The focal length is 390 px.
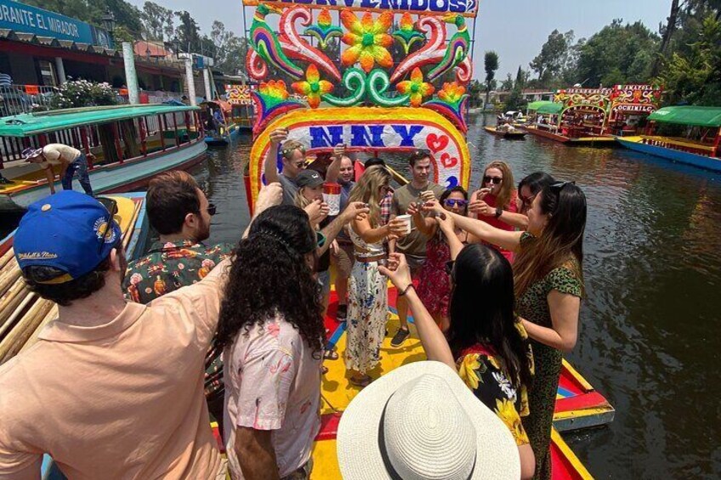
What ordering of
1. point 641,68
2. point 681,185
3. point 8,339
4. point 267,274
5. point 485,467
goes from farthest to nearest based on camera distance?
point 641,68
point 681,185
point 8,339
point 267,274
point 485,467

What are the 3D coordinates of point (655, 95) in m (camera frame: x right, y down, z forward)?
(20.87, -10.21, 27.70)

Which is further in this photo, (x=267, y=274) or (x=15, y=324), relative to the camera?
(x=15, y=324)

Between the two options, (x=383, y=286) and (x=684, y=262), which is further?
(x=684, y=262)

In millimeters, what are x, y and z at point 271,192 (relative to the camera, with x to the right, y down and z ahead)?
(-498, -267, 2199)

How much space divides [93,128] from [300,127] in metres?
15.0

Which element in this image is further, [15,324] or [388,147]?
[388,147]

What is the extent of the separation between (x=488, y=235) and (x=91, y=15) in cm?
8361

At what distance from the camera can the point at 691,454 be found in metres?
4.25

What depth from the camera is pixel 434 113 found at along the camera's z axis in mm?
4996

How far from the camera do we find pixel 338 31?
466cm

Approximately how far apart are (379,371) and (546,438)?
5.13 feet

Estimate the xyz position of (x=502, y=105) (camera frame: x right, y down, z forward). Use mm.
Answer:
(21297, -20210, 59000)

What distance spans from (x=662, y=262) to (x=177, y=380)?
11.0 metres

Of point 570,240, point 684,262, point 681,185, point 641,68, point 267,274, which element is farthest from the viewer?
point 641,68

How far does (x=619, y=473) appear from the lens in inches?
154

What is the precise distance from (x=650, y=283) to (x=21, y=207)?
13306mm

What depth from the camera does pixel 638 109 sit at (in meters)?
29.0

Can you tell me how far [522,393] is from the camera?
1.66 metres

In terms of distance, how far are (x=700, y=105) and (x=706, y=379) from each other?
2693 cm

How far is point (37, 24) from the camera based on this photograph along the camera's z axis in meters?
24.0

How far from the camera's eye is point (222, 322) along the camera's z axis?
1.38 meters

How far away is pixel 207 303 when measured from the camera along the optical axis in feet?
4.66
